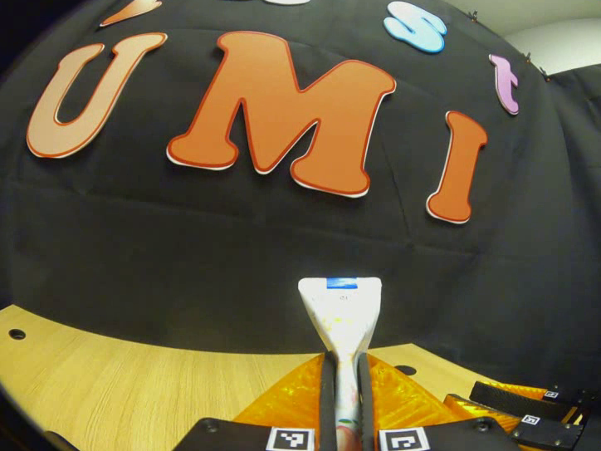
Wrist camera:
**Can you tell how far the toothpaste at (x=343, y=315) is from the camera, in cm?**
about 12.7 cm

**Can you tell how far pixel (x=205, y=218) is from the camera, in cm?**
about 43.9 cm

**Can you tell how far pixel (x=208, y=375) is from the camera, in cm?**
about 43.2 cm

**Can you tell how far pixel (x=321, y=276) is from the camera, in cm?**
about 51.7 cm

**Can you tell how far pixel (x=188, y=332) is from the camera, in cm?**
about 46.0 cm

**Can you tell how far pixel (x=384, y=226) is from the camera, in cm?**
about 53.7 cm

